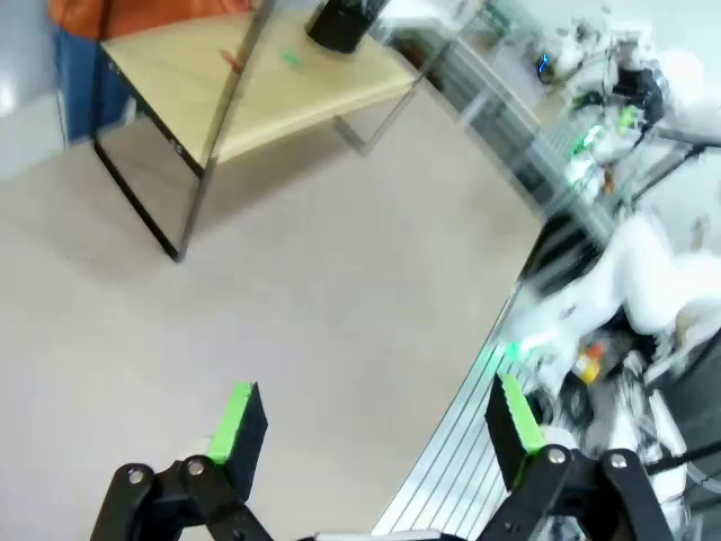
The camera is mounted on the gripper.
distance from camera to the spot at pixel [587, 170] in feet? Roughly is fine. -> 6 feet
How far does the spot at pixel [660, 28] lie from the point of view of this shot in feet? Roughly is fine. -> 7 feet
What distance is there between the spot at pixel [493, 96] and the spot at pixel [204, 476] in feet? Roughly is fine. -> 6 feet
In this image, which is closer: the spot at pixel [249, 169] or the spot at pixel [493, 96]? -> The spot at pixel [249, 169]
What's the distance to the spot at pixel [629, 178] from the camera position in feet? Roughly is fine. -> 7 feet
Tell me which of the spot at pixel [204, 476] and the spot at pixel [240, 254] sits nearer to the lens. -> The spot at pixel [204, 476]
